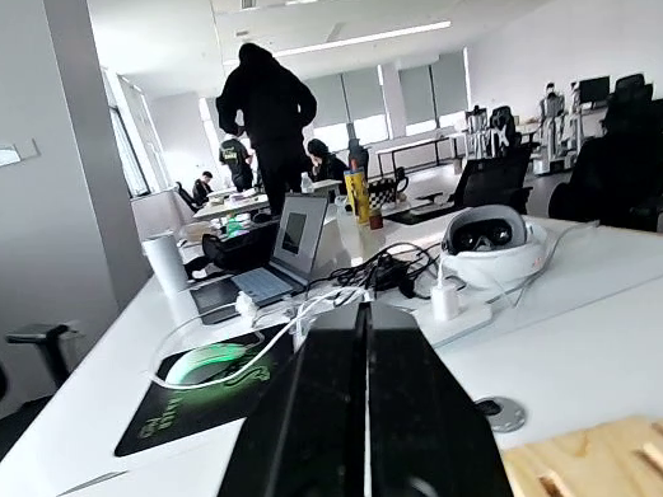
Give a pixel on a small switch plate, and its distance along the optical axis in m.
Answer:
(1, 156), 1.991 m

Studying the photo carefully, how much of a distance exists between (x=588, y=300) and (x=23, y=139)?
7.914ft

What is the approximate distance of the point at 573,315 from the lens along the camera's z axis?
1.732 feet

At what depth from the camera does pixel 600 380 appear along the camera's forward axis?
39.0 cm

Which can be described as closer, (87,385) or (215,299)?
(87,385)

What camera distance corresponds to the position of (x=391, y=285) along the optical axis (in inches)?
31.54

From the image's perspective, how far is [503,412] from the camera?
1.234 ft

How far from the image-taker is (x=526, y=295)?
62.7 cm

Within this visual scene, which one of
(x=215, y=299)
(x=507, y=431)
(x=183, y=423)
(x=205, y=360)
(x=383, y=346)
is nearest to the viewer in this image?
(x=383, y=346)

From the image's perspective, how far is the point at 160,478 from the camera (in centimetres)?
41.3

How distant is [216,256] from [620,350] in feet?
3.384

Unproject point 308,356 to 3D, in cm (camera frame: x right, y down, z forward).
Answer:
(-0.4, 2.1, 7.3)

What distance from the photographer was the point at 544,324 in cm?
52.5

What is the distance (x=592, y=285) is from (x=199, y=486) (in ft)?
2.082

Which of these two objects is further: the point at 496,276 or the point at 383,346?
the point at 496,276

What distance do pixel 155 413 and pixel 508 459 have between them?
18.77 inches

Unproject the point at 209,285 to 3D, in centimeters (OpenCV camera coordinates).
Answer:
(-35.3, 11.0, 114.3)

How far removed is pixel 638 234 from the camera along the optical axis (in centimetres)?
76.2
